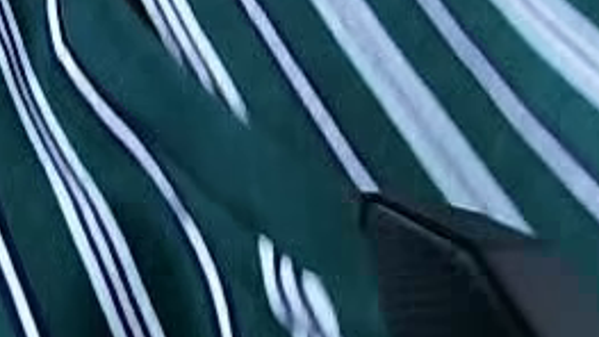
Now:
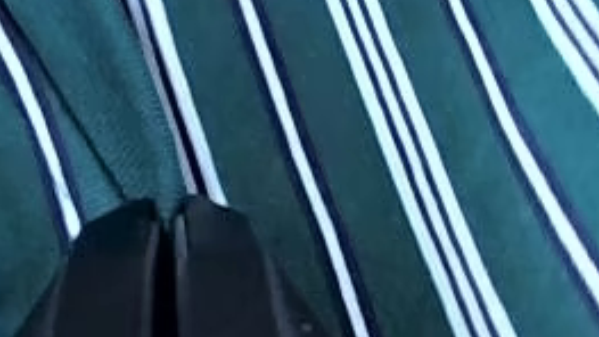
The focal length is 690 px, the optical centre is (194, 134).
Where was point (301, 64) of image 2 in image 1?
[354, 95]
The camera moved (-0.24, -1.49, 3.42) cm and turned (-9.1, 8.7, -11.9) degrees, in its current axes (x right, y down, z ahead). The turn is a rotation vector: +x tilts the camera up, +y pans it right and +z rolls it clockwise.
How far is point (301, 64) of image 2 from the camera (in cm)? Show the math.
In image 1: (354, 95)
Lens distortion: small
Without the rotation = (354, 95) rotated by (9.1, -8.7, 11.9) degrees = (265, 9)
Shift in y = 9 - 64 = -55 px
Pixels from centre = 9 - 134 = -125 px
Depth = (focal length · move down - pixels from centre · move ahead) / shift = (690 · (-1.49) - (-125) · 3.42) / (-55) = (-1028.1 - (-427.5)) / (-55) = -600.6 / (-55) = 10.9 cm
